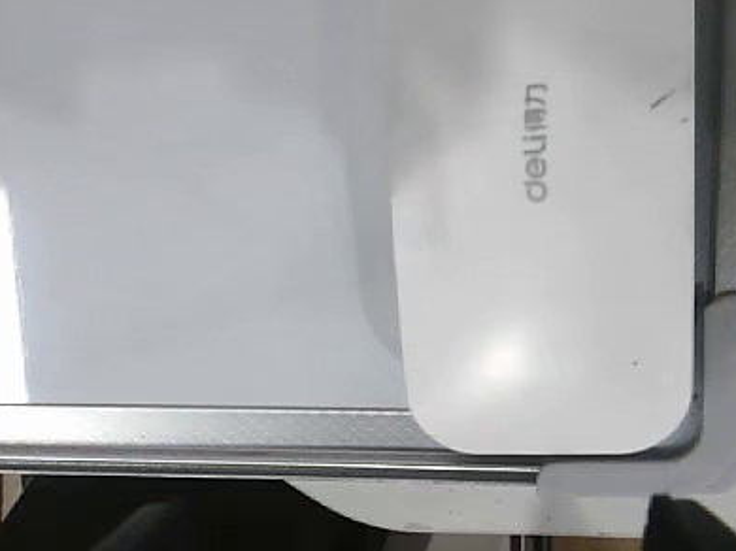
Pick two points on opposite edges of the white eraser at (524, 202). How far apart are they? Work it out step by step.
Actual size ≈ 6.0 cm
Opposite edges: (391, 202), (693, 202)
Apparent size = 693 - 391 = 302 px
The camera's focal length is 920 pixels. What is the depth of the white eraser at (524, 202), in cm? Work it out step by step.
Depth = focal length × actual size / apparent size = 920 × 6.0 / 302 = 18.3 cm
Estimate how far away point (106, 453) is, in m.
0.241
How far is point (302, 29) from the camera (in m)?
0.218
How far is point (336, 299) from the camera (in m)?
0.229
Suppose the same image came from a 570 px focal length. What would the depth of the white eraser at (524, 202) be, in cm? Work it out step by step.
Depth = focal length × actual size / apparent size = 570 × 6.0 / 302 = 11.3 cm
